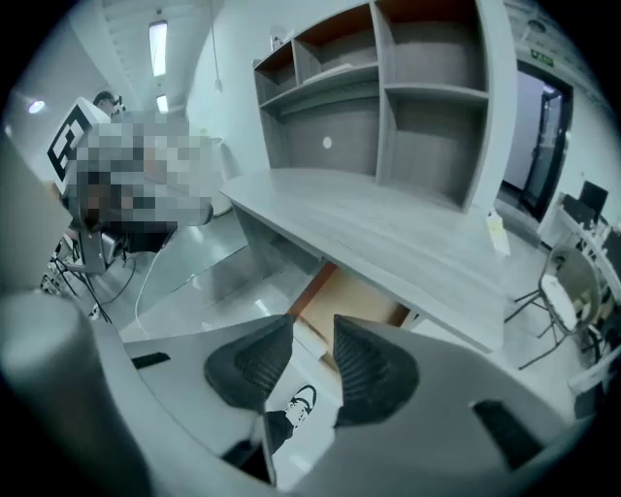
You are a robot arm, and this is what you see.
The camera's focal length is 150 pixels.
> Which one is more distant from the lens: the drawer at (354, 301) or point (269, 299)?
point (269, 299)
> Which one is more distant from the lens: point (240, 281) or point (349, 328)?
point (240, 281)
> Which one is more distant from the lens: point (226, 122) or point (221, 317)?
point (226, 122)
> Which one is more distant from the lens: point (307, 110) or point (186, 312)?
point (186, 312)
